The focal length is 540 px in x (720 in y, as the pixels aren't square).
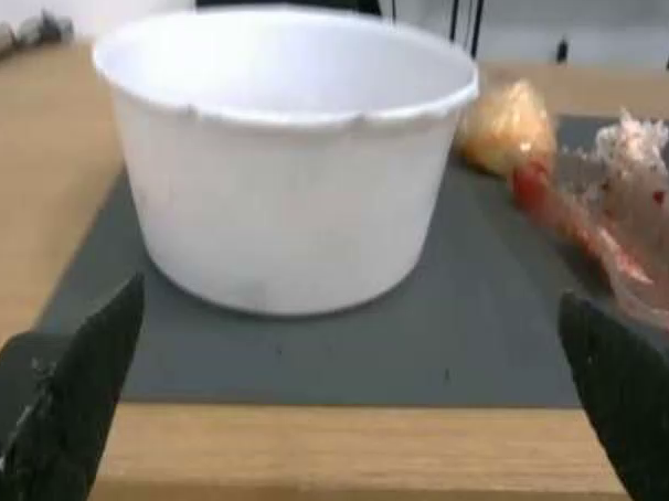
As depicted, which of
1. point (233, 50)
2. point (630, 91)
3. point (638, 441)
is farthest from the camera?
point (630, 91)

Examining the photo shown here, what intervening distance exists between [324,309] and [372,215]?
0.167ft

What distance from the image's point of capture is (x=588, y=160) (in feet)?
1.468

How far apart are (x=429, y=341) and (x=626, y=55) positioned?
10.959 feet

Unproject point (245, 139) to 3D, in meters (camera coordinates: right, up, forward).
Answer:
(-0.041, 0.038, 0.250)

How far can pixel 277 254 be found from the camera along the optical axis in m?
0.281

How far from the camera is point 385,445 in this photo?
242mm

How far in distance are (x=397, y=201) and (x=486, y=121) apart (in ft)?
0.663

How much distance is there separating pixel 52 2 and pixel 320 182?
2.303ft

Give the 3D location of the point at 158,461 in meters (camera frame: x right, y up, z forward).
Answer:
(-0.077, -0.069, 0.225)

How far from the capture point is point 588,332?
0.370 feet

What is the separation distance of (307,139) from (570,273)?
0.208m

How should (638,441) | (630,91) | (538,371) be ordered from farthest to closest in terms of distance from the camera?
(630,91) → (538,371) → (638,441)

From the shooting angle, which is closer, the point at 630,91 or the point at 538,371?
the point at 538,371

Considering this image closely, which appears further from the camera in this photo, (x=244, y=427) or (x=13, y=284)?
(x=13, y=284)

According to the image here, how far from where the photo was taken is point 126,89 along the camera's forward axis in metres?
0.263

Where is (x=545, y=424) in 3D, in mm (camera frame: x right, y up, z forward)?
(102, -63, 259)

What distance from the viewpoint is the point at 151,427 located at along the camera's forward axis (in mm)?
239

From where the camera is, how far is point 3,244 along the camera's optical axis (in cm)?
34.9

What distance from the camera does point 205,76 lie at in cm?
41.8

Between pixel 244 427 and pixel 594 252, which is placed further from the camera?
pixel 594 252

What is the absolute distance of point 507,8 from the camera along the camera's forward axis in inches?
119.77

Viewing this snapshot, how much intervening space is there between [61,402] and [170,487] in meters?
0.146
